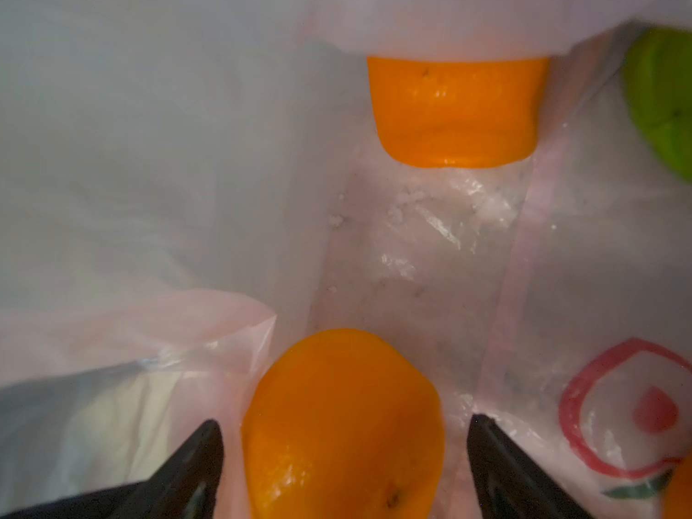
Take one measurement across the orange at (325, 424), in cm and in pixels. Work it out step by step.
True span ≈ 6.8 cm
Opposite edges: (242, 424), (443, 424)
Span in pixels = 443 - 242 = 201 px
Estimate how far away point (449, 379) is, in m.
0.14
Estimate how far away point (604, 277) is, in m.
0.12
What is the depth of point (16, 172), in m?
0.25
